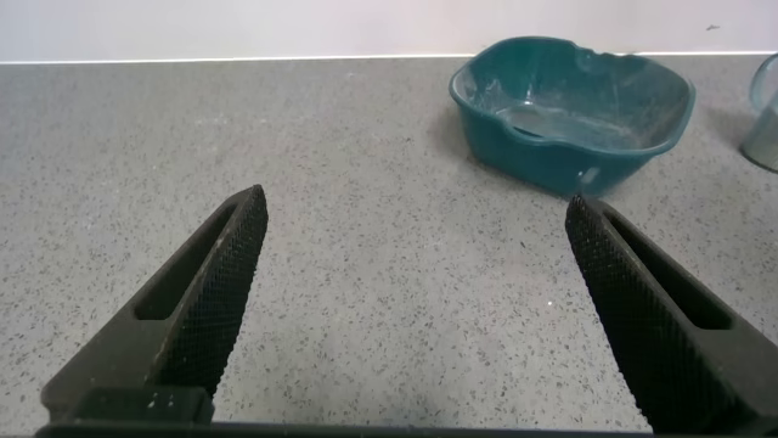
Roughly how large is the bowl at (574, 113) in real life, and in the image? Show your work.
True size ≈ 19.5 cm
Opposite edges: (450, 93), (676, 142)
Size in the image = √((676 - 450)² + (142 - 93)²) = 231 px
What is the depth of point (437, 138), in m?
0.458
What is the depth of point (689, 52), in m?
0.609
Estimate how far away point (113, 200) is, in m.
0.395
